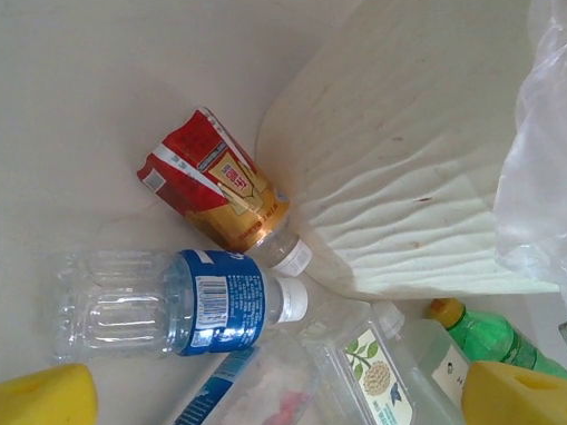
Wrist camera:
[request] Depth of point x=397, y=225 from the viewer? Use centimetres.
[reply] Close to 25.2 cm.
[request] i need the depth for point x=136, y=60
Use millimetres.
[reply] Somewhere near 331 mm.
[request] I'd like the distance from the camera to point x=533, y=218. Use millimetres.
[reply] That's 166 mm.
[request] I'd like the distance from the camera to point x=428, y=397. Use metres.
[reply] Approximately 0.347 m.
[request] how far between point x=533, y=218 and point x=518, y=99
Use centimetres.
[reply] Straight line: 4.6 cm.
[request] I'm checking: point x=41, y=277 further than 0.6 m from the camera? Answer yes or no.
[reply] No.
